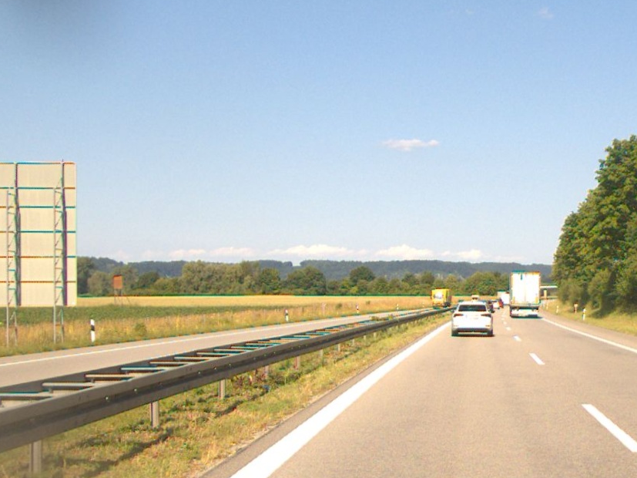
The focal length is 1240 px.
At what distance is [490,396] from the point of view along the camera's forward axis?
19571 millimetres

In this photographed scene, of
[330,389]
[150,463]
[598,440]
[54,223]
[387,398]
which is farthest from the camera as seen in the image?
[54,223]

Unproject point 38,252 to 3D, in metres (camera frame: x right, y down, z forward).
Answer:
(-11.70, 0.59, 54.69)

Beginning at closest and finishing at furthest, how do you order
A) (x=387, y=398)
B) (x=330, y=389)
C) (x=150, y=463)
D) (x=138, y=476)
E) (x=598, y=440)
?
(x=138, y=476) < (x=150, y=463) < (x=598, y=440) < (x=387, y=398) < (x=330, y=389)

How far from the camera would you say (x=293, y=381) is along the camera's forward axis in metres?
22.1

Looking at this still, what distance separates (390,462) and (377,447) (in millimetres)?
1184

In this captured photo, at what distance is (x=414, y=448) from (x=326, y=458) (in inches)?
49.7

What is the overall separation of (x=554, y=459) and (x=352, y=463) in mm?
2008

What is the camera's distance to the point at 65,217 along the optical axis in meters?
54.6

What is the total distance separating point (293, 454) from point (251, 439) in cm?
158

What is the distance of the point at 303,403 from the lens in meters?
18.2

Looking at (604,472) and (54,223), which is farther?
(54,223)

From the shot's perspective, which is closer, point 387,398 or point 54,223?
point 387,398

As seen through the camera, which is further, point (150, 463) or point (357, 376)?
point (357, 376)

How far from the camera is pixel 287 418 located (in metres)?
16.3

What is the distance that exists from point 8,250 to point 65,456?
1736 inches

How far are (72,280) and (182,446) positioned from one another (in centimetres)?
4273

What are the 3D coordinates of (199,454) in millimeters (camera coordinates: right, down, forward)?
(-1141, 1995, 12297)

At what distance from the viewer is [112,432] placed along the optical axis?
1408 centimetres

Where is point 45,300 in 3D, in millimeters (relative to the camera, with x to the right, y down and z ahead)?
(-11391, 2508, 54623)

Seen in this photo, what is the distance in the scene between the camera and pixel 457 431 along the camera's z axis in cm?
1457

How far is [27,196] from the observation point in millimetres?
54882

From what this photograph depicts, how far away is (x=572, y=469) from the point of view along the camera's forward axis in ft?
36.7
